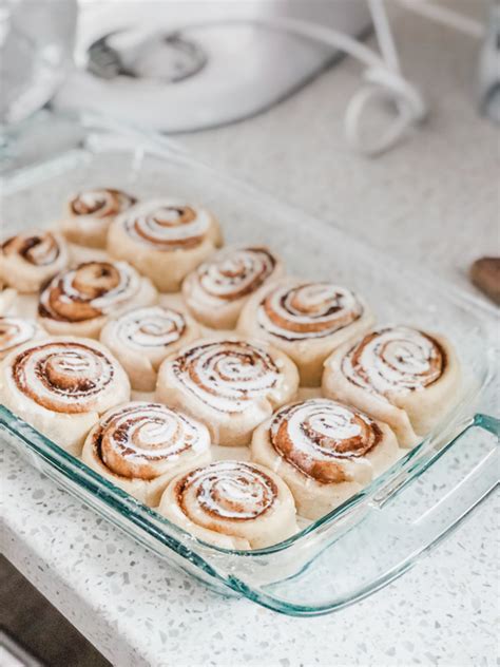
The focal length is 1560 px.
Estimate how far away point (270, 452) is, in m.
0.747
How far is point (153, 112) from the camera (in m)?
1.075
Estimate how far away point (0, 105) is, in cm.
102.6
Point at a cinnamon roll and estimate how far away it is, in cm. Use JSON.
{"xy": [324, 452], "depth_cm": 73.9}
